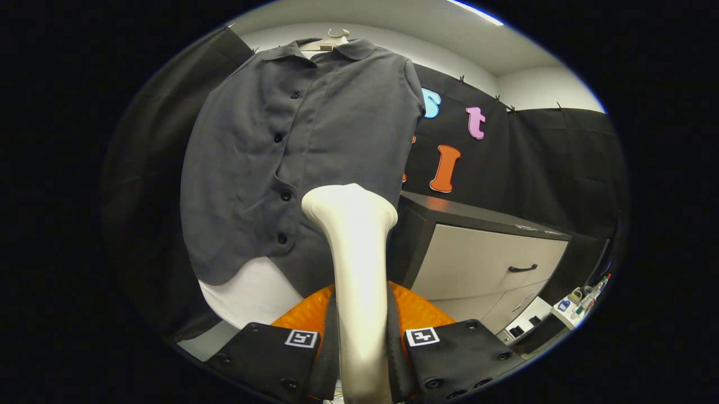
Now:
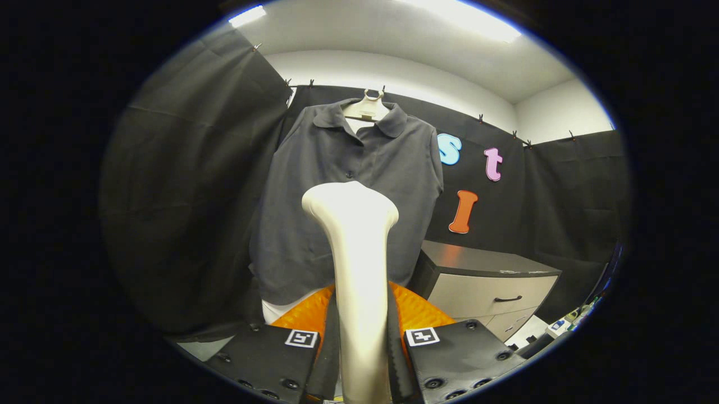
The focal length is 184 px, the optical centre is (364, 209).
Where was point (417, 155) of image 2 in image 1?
[388, 76]
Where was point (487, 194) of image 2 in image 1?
[471, 151]
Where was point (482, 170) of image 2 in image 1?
[464, 126]
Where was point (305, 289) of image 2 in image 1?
[239, 259]
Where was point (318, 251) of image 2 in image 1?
[248, 199]
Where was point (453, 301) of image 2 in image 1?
[455, 269]
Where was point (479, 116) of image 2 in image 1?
[460, 78]
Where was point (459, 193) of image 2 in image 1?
[440, 147]
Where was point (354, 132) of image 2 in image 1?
[307, 58]
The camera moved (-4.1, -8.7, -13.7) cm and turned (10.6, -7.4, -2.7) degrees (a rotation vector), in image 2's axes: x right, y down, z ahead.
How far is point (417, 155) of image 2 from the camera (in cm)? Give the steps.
Same point in image 1: (388, 76)
Lens distortion: too large to triangulate
Depth: about 45.1 cm
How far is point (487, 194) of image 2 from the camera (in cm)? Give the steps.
Same point in image 1: (471, 151)
Lens distortion: too large to triangulate
Depth: about 111.2 cm
